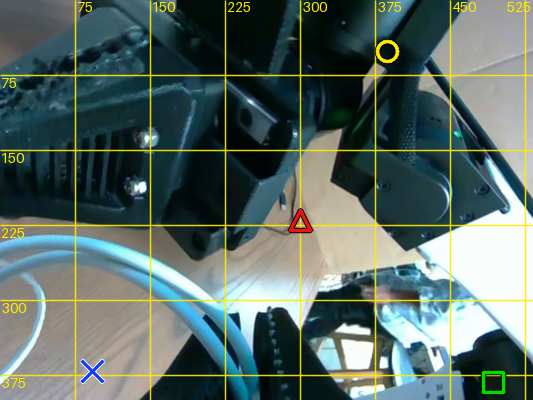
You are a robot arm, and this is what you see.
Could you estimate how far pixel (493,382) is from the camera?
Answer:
0.312 m
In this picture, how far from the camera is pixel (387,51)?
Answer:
0.156 m
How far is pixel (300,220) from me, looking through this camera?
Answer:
0.927 m
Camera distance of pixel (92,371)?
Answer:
0.360 m
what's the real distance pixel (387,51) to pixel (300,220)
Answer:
0.781 m
